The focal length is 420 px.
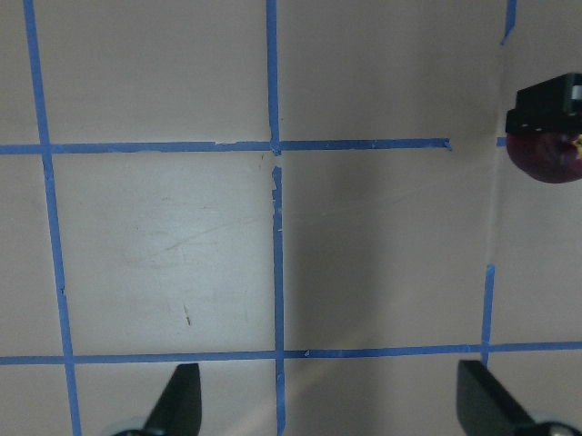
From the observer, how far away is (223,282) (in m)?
0.469

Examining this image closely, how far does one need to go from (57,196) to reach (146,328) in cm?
17.3

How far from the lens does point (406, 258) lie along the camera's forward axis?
470 millimetres

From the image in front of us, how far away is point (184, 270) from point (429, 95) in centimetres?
32.2

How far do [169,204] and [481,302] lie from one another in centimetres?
36.7

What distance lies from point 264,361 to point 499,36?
0.434 metres

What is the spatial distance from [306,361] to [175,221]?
0.220 meters

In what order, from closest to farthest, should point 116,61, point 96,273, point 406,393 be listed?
1. point 116,61
2. point 96,273
3. point 406,393

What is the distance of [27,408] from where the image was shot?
490 mm

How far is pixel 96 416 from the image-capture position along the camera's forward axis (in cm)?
49.5

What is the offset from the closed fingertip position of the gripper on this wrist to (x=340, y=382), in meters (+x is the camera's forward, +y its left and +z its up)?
(0.336, -0.042, -0.137)

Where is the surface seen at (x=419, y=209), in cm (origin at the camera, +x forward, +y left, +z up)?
(45.9, -13.6, 0.9)

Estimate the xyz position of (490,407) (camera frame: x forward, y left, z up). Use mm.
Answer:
(120, -56, -54)

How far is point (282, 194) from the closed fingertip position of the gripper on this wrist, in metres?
0.304

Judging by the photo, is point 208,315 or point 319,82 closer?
point 319,82

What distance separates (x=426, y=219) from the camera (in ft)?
1.515

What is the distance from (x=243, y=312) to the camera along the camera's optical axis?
47.6 cm

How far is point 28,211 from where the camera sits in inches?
17.59

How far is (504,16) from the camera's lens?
424mm

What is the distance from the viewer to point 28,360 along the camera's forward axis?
479 mm

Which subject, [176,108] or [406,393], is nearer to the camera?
[176,108]

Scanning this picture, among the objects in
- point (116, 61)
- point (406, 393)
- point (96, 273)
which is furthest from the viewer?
point (406, 393)

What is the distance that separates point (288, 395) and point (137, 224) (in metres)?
0.264

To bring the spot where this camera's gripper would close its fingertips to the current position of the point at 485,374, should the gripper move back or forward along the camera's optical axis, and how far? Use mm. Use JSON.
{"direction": "back", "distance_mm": 29}

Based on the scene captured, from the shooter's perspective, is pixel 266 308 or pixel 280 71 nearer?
pixel 280 71

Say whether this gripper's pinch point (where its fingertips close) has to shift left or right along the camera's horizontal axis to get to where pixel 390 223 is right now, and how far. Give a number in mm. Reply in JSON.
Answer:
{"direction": "right", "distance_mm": 93}

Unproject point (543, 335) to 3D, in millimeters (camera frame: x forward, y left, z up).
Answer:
(493, -292, -139)
